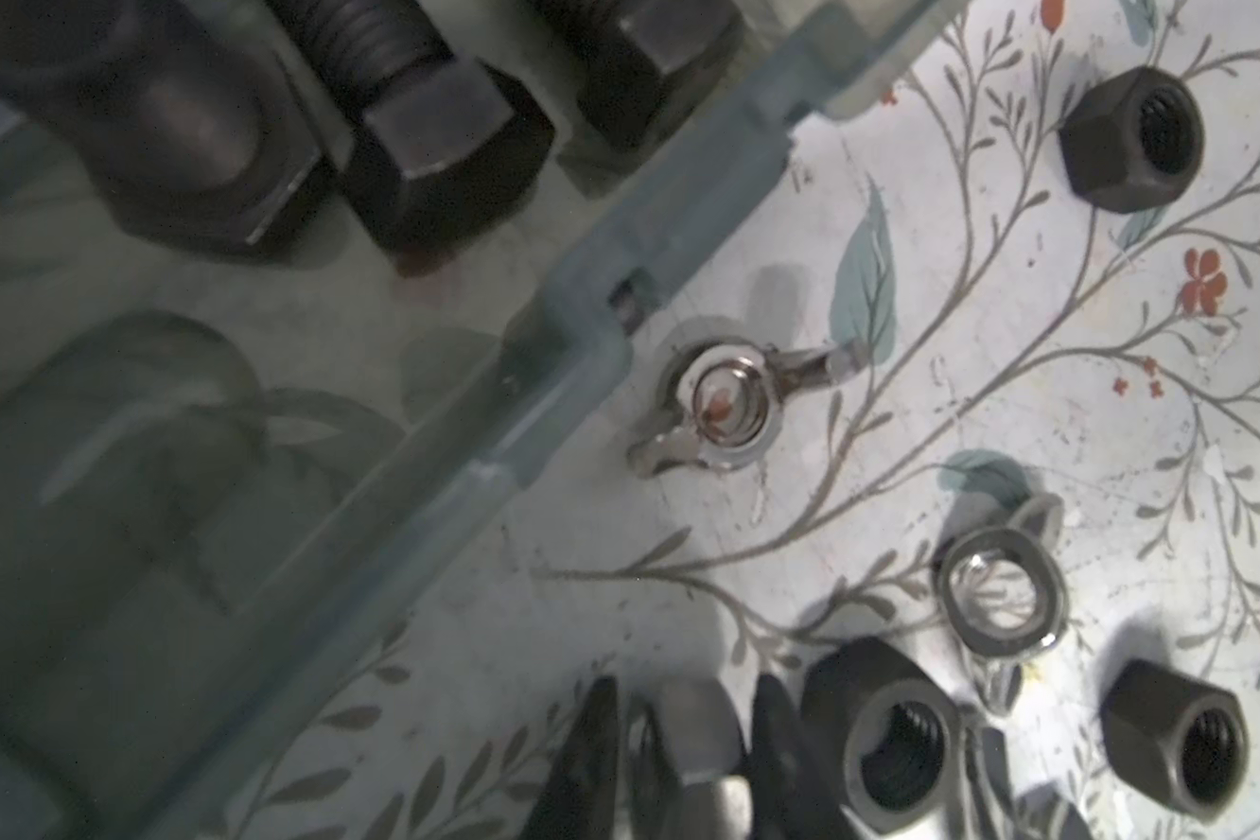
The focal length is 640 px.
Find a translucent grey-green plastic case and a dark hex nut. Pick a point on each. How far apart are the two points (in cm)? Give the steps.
Translucent grey-green plastic case: at (137, 465), depth ≈ 8.1 cm
Dark hex nut: at (1133, 134), depth ≈ 12.1 cm
Offset across the image ≈ 16.4 cm
Depth offset = 12.1 - 8.1 = 4.0 cm
Total distance = √(offset across the image² + depth offset²) = √(16.4² + 4.0²) = 16.9 cm
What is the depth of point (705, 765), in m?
0.09
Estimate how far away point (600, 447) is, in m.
0.10
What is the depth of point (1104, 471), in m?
0.13
